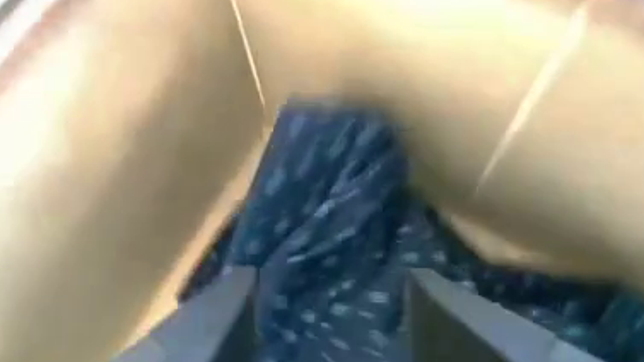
| relative depth the navy cloth seen at (x=310, y=255) wrt the point at (x=110, y=140) | 1.5 inches |
| further back: the point at (x=422, y=241) or the point at (x=515, y=137) | the point at (x=422, y=241) |
| lens-to-point at (x=60, y=127) distance | 8.1 inches |
| viewer distance to the point at (x=607, y=101) | 7.7 inches |
| the point at (x=315, y=12) depth value | 9.6 inches |
| the point at (x=340, y=125) depth value | 10.7 inches |
